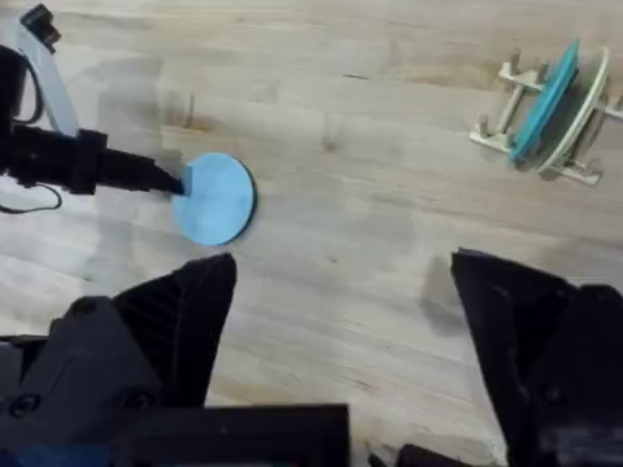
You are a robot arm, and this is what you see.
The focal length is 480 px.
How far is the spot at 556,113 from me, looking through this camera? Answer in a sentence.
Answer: The distance between the lens and the spot at 556,113 is 43.1 cm.
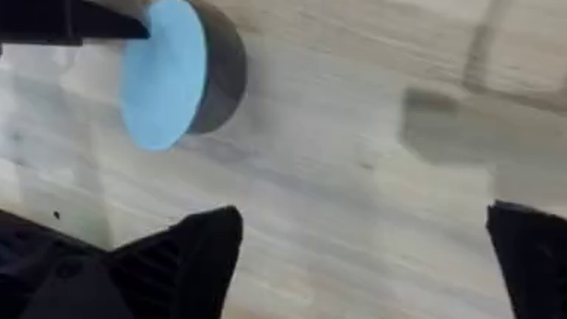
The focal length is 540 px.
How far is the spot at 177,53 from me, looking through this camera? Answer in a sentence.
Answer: The distance between the lens and the spot at 177,53 is 41.7 cm.
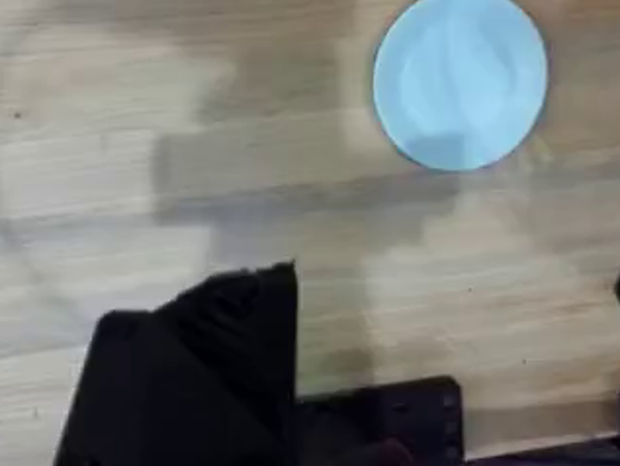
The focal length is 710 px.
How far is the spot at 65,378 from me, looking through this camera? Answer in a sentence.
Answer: The distance between the lens and the spot at 65,378 is 47.4 cm.
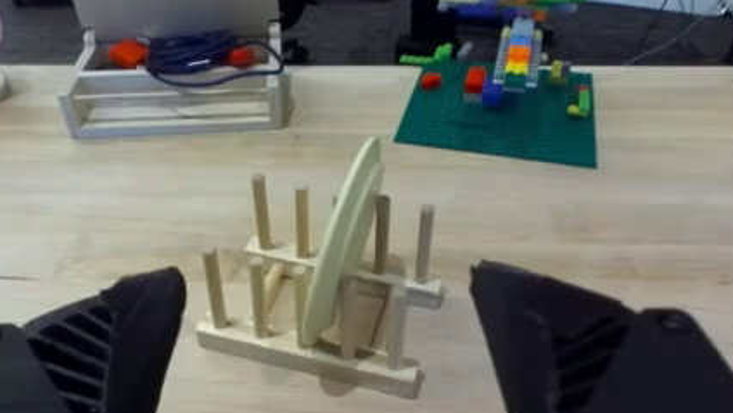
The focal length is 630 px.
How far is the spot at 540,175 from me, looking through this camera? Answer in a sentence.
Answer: The distance between the lens and the spot at 540,175 is 50.0 cm.
